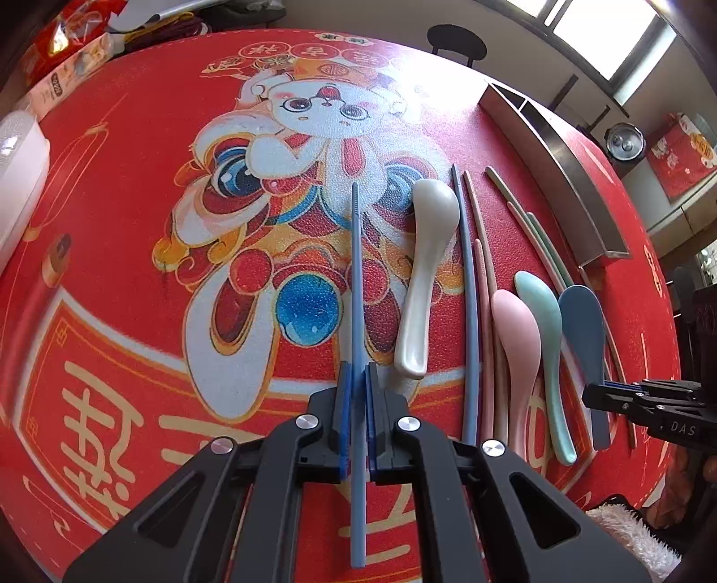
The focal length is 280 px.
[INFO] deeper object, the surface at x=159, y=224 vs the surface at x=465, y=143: the surface at x=465, y=143
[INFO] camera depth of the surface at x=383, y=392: 0.097m
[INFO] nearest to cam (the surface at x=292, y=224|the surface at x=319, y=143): the surface at x=292, y=224
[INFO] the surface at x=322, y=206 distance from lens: 0.166m
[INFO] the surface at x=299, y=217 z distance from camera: 0.160m
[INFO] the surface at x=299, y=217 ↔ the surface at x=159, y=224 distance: 0.093m
